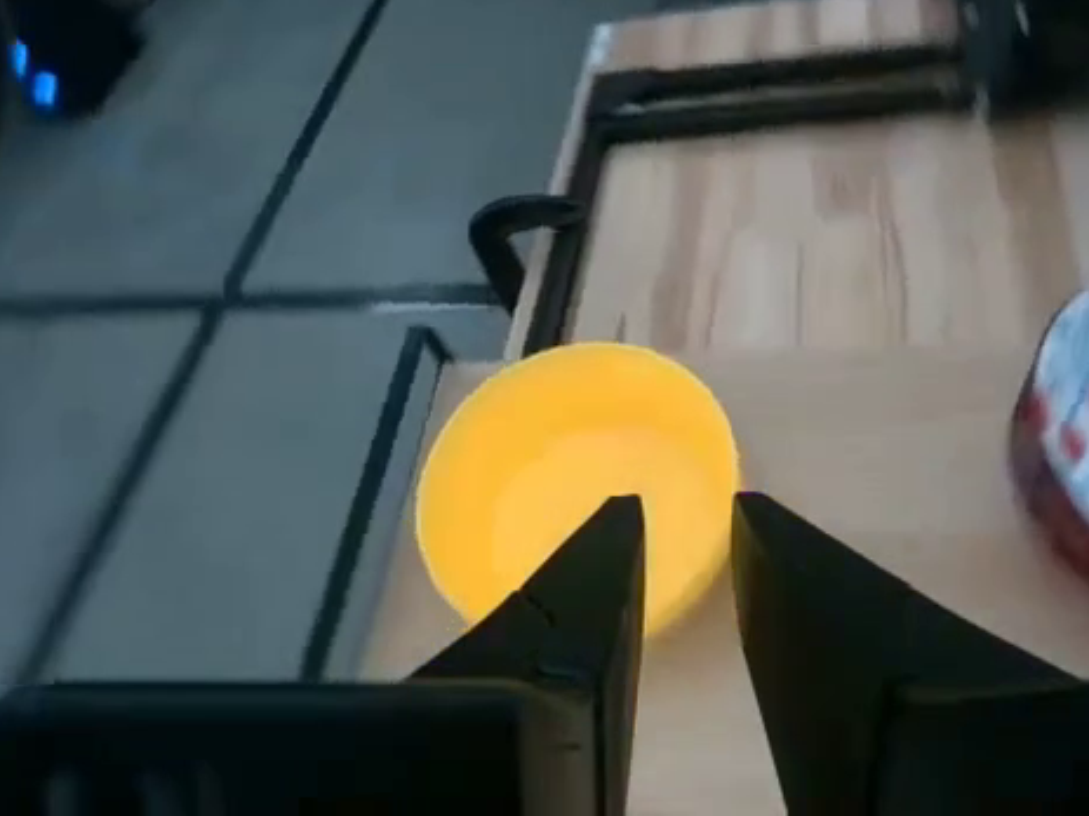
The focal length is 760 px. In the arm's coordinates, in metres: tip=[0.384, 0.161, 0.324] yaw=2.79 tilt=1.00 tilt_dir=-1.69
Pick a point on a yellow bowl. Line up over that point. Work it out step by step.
Yellow bowl: at (572, 476)
Going straight down, the gripper lands at: (882, 809)
Gap right in the image ≈ -0.091 m
Gap up in the image ≈ 0.107 m
Image right, in the arm's axes = (cos(yaw), sin(yaw)) = (cos(2.79), sin(2.79)) = (-0.939, 0.344)
Image up, in the arm's axes = (-sin(yaw), cos(yaw)) = (-0.344, -0.939)
Move = gap right × image right + gap up × image up = -0.091 × (-0.939, 0.344) + 0.107 × (-0.344, -0.939) = (0.049, -0.132) m
New position = tip + move = (0.384, 0.161) + (0.049, -0.132) = (0.433, 0.029) m
Length of the move = √(0.049² + (-0.132)²) = 0.141 m
Already lined up (within 0.02 m)? 0.141 ≥ 0.02, so no
